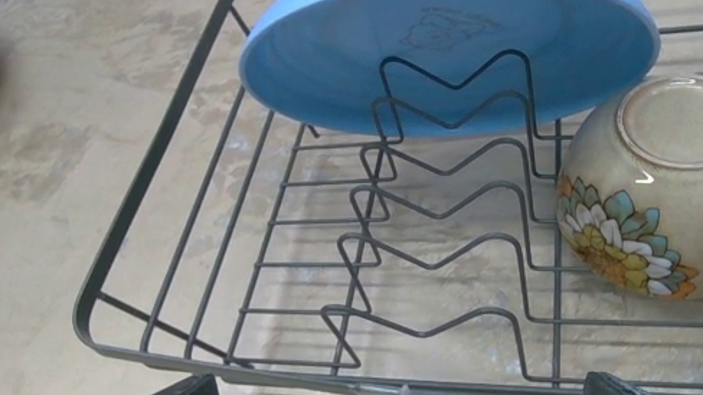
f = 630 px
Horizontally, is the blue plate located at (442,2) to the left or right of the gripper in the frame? right
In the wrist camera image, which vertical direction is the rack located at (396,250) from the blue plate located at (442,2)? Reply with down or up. down
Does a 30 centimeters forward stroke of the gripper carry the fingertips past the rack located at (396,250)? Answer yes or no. yes
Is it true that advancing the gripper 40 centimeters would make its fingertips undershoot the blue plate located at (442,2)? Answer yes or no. no
